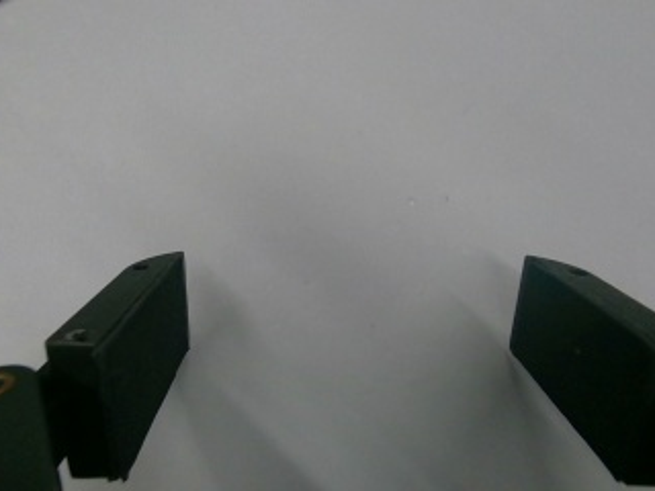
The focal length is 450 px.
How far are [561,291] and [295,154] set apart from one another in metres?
0.080

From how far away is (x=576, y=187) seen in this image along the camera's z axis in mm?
134

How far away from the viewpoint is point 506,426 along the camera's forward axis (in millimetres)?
108

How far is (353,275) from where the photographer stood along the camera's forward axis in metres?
0.118

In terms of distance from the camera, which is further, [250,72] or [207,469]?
[250,72]

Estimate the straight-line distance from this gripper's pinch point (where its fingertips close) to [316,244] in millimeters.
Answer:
12

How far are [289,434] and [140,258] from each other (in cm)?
5.9

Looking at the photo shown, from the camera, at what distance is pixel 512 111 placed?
14.3 cm

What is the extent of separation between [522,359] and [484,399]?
1.4cm

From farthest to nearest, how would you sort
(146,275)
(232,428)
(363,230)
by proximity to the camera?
(363,230) → (232,428) → (146,275)

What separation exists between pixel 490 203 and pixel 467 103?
3.6 cm

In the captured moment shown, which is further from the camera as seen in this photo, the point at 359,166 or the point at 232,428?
the point at 359,166

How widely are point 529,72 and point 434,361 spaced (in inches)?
4.01

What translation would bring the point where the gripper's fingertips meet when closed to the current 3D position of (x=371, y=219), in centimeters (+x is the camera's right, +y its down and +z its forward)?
(0.9, -1.4, 1.2)

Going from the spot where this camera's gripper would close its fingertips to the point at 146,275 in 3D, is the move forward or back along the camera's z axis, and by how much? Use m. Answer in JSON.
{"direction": "back", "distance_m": 0.033}

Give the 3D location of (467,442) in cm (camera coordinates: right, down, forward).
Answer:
(3.3, 4.7, 10.6)

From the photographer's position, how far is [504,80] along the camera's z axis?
5.80 inches

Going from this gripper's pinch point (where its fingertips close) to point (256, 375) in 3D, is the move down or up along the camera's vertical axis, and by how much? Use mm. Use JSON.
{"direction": "down", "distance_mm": 25}

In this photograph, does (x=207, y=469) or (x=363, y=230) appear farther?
(x=363, y=230)

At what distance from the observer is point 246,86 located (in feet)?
0.457

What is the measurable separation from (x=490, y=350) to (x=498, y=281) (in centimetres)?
1.9

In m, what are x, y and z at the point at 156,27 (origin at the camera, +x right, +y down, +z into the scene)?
(-0.058, -0.074, 0.147)

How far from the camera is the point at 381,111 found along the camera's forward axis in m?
0.139

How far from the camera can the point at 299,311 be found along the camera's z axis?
0.113 m

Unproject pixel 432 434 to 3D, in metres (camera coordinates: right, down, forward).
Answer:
(0.025, 0.045, 0.106)

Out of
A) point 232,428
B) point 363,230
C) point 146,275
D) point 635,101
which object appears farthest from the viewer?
point 635,101

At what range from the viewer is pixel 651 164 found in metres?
0.138
